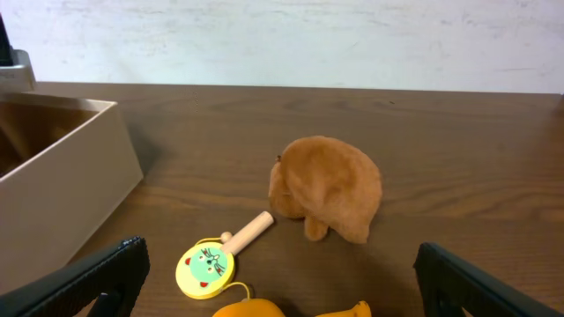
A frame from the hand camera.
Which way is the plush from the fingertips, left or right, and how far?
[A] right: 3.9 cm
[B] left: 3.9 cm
A
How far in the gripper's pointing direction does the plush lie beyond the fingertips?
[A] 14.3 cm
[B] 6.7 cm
A
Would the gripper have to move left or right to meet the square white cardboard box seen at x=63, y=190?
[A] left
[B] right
A
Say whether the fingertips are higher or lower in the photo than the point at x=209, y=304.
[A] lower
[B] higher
B
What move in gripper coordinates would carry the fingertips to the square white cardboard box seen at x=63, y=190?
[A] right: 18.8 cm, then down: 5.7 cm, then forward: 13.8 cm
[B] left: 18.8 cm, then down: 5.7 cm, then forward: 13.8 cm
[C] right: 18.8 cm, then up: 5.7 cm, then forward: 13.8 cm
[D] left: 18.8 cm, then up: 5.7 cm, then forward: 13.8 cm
B
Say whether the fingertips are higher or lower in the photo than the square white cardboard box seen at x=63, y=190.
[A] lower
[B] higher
A
